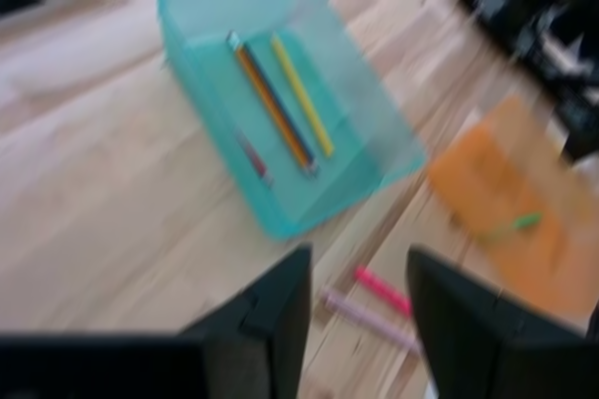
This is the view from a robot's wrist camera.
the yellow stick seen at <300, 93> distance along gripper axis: 35.0 cm
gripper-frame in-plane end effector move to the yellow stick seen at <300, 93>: 5.1 cm left / 3.1 cm up
